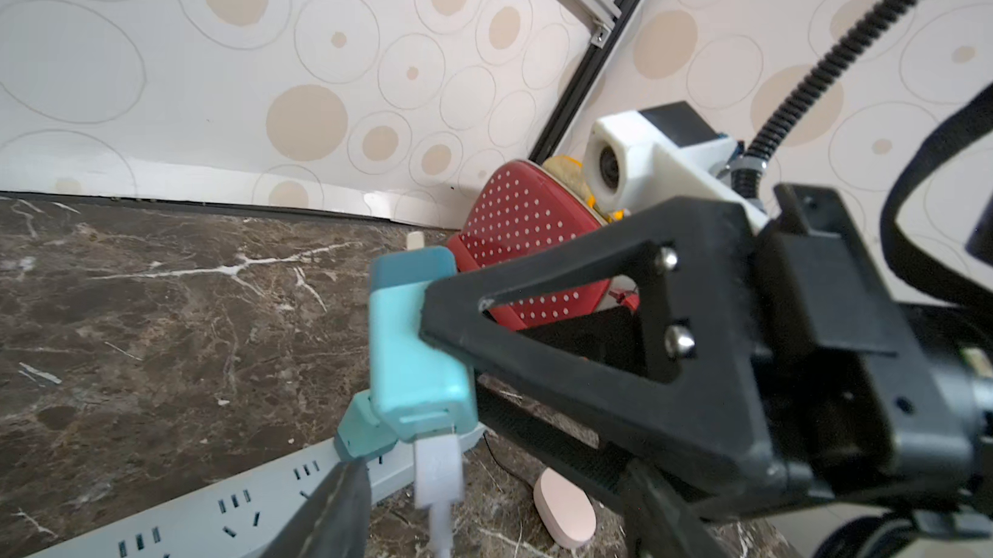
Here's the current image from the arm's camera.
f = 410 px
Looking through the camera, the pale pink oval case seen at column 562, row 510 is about 348 mm away.
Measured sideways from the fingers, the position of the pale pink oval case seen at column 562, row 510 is 61 mm right.
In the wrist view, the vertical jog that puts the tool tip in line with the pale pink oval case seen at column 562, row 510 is 253 mm down.
